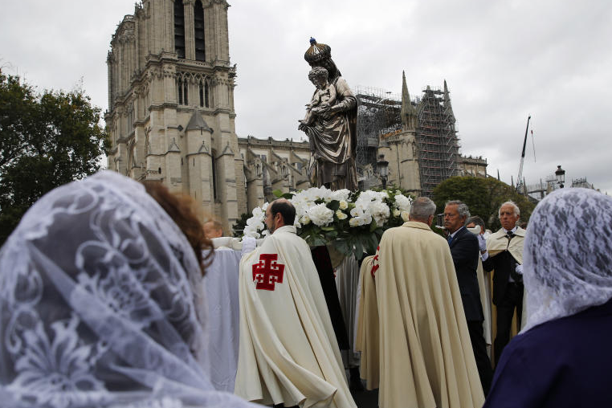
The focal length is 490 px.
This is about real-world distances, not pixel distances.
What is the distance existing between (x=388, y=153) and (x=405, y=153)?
2432 millimetres

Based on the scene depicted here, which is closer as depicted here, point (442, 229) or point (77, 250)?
point (77, 250)

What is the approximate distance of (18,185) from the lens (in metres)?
21.4

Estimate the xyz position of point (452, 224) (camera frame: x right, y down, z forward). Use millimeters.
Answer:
(1702, 237, 5742)

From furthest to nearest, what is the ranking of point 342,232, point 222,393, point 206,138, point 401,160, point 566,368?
point 401,160 > point 206,138 > point 342,232 > point 566,368 > point 222,393

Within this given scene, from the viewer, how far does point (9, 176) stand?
816 inches

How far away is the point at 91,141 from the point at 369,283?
829 inches

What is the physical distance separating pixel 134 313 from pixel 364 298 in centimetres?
439

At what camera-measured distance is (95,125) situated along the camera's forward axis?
76.6 ft

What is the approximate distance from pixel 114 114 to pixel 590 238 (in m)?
57.5

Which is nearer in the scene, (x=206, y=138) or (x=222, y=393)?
(x=222, y=393)

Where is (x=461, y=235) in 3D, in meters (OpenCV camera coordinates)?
(1.70, 0.35, 5.41)

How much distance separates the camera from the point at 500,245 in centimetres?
616

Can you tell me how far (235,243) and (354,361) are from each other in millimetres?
2147

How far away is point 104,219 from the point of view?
108 cm

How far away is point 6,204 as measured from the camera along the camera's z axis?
21762mm

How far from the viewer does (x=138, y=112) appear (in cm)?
4800

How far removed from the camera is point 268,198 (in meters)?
50.2

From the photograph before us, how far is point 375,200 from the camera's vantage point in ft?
19.5

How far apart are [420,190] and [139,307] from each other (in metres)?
60.4

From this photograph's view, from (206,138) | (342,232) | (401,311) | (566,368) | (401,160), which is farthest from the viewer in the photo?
(401,160)

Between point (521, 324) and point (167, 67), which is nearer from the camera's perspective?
point (521, 324)

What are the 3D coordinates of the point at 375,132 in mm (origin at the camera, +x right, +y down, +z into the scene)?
(8941, -9247, 63531)
